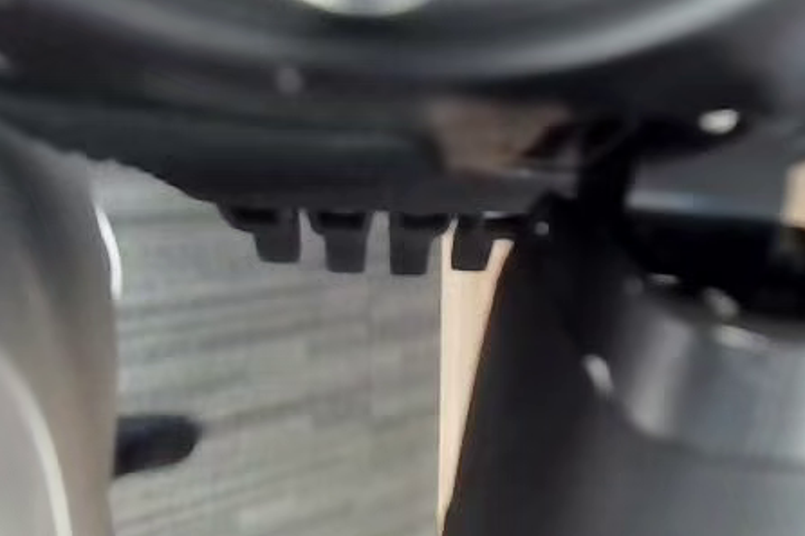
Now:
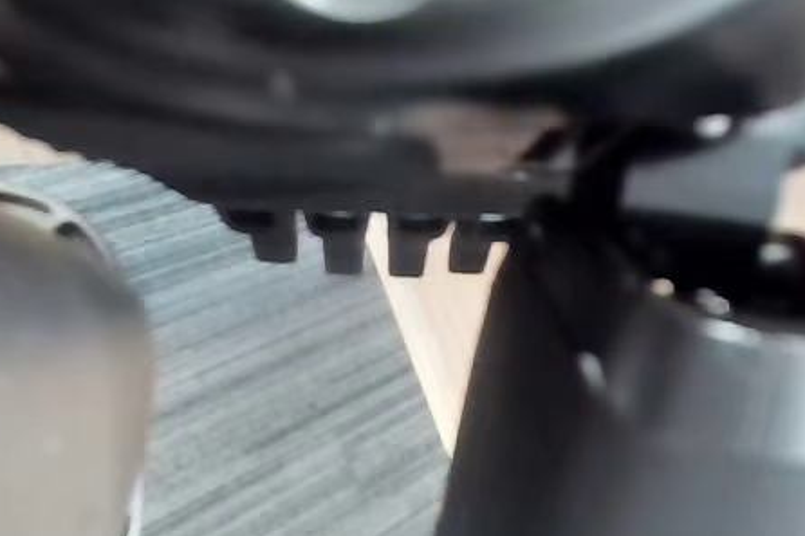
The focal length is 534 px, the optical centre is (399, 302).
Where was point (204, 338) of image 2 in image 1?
hidden
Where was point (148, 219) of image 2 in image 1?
hidden
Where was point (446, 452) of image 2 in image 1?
[449, 318]
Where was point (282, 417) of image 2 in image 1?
hidden
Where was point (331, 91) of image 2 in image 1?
on the gripper
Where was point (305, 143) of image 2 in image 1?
on the gripper
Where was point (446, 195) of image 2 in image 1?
on the gripper
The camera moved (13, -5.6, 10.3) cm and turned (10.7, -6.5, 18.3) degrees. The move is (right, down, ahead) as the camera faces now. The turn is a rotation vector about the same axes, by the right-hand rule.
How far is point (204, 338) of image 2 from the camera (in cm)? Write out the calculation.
Match in image 1: hidden, so can't triangulate
Depth by eye ≈ 53.5 cm
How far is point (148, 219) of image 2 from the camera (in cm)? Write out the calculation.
Match in image 1: hidden, so can't triangulate
Depth by eye ≈ 51.3 cm
